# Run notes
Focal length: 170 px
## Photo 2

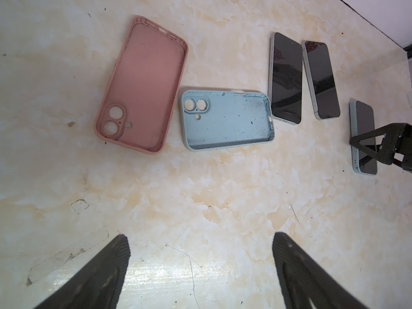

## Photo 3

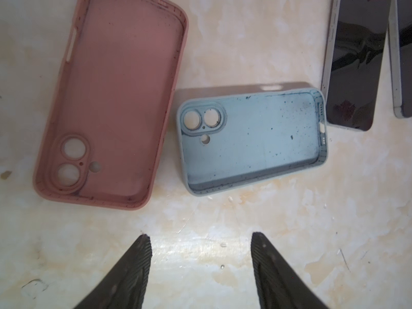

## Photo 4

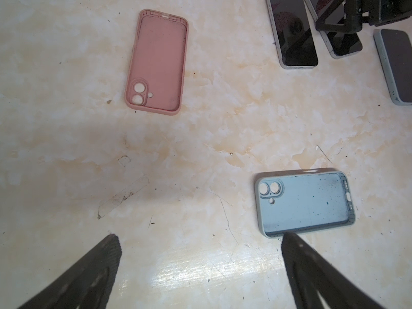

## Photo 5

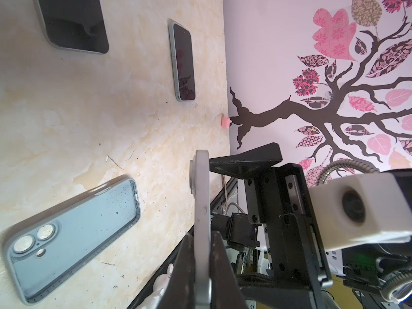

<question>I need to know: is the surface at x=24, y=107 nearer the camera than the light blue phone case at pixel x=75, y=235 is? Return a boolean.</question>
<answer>true</answer>
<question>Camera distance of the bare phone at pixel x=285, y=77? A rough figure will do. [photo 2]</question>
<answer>about 299 mm</answer>
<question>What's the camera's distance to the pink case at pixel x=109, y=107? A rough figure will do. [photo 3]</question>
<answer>about 124 mm</answer>
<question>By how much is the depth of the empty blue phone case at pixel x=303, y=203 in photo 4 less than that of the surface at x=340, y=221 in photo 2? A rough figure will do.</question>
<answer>79 mm</answer>
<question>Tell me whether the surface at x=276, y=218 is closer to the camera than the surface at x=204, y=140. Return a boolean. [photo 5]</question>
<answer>true</answer>
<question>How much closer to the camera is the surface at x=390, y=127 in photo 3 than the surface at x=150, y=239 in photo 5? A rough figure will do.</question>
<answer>107 mm</answer>
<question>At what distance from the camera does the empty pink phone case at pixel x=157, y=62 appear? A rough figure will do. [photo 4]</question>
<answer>about 244 mm</answer>
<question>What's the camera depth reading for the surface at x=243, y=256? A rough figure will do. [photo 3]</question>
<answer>about 170 mm</answer>
